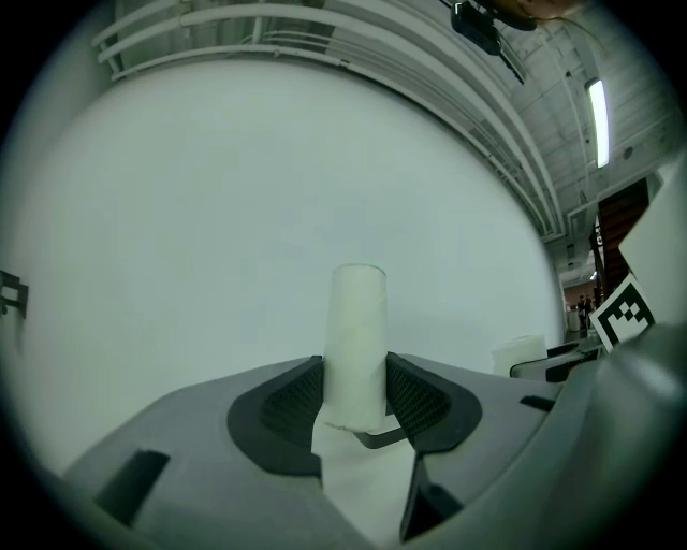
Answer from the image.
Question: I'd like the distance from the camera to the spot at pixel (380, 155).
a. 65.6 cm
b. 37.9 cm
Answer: b

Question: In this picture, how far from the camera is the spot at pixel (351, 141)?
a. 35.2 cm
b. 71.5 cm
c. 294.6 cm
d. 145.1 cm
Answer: a

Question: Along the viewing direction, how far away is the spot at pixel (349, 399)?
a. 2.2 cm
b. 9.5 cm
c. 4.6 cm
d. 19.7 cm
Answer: b

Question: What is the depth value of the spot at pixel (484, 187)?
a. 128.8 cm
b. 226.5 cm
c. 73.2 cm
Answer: c

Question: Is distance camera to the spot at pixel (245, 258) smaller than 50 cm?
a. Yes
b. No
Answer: a

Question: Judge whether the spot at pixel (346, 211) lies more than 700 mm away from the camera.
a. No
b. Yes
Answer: a

